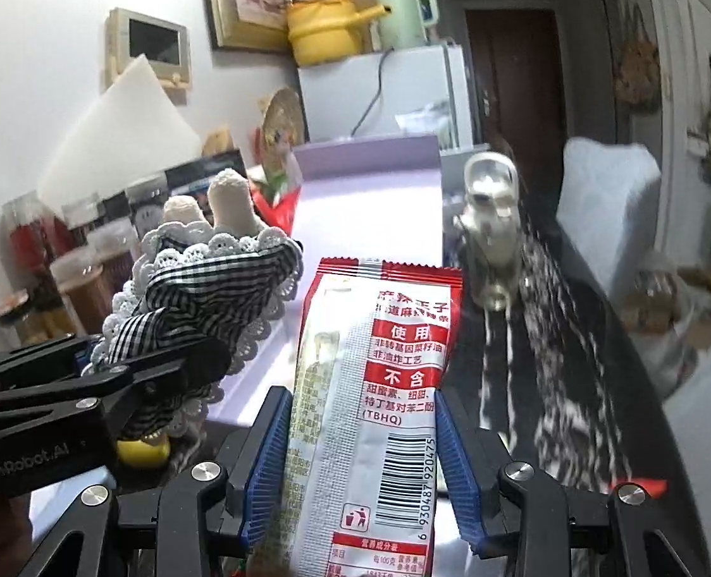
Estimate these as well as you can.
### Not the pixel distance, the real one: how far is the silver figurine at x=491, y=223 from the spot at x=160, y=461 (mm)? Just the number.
574

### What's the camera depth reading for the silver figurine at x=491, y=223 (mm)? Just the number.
599

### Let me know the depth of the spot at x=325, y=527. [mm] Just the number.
96

